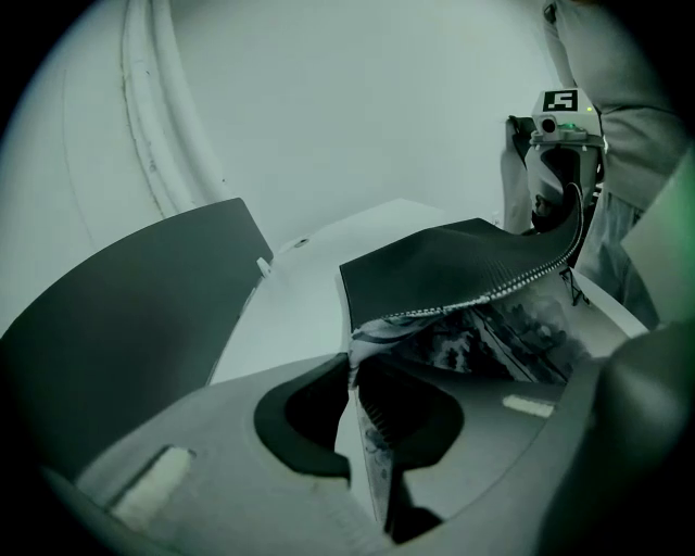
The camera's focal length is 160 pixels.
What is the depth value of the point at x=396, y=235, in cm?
37.9 cm from the camera.
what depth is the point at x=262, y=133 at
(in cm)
Its depth is about 54.3 cm.
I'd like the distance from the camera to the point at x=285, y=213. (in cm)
74.2 cm from the camera.
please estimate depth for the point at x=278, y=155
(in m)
I'd estimate 0.610 m.
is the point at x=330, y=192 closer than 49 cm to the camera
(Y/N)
N.
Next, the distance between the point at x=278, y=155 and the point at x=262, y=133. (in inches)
About 5.4 in apart.
